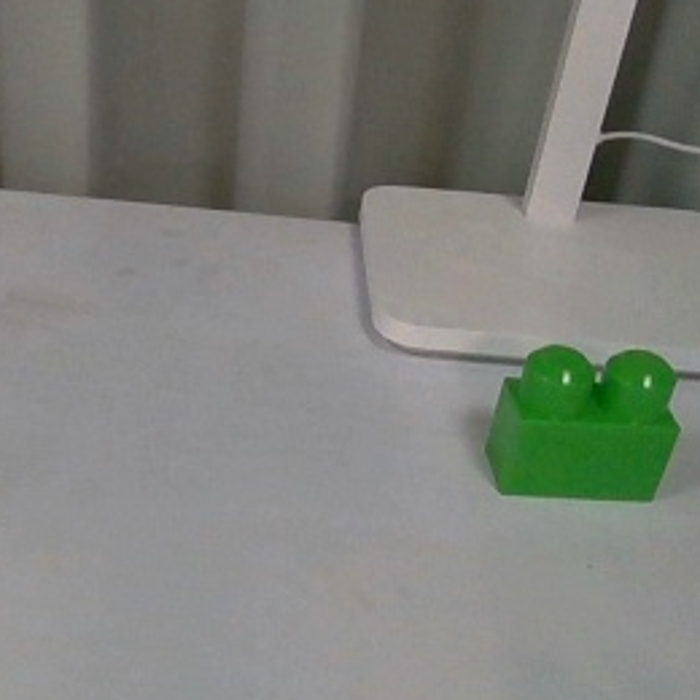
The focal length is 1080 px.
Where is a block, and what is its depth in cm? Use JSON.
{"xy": [572, 434], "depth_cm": 43.5}
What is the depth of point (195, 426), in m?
0.488
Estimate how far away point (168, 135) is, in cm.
71.8
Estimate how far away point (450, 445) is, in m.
0.483
